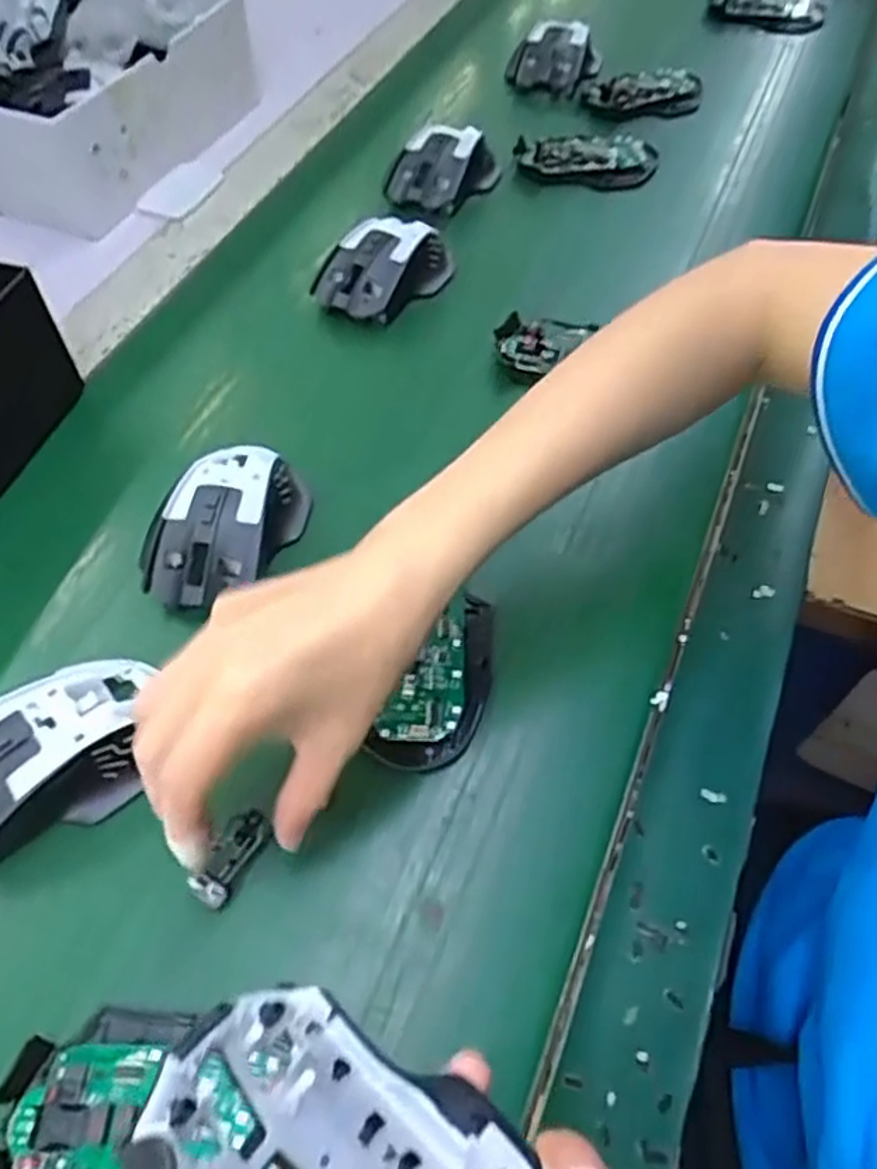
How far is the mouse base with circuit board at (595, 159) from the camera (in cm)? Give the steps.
Opposite edges: (515, 161), (659, 158)
Actual size ≈ 11.6 cm
Size in the image = √((659 - 515)² + (161 - 158)²) = 144 px
Focal length ≈ 820 px
Distance from the camera = focal length · actual size / size in the image = 820 · 11.6 / 144 = 66.1 cm
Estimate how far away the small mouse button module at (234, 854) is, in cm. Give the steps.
Opposite edges: (262, 812), (199, 901)
Actual size ≈ 4.6 cm
Size in the image = √((262 - 199)² + (901 - 812)²) = 109 px
Distance from the camera = focal length · actual size / size in the image = 820 · 4.6 / 109 = 34.6 cm
